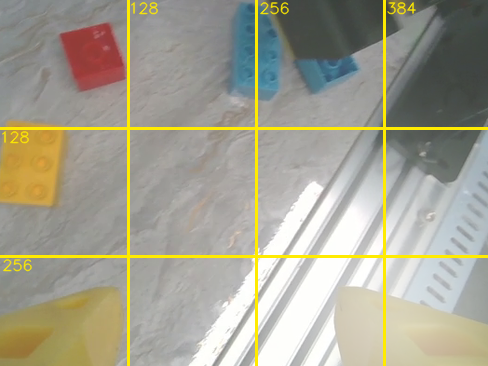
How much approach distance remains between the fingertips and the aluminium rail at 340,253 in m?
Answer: 0.139 metres.
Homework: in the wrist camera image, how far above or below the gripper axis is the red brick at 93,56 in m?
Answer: Up: 0.038 metres.
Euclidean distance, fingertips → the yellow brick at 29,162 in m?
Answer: 0.165 metres.
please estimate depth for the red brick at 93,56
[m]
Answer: 0.224 metres.
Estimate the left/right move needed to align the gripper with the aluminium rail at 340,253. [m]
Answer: Right: 0.080 metres.
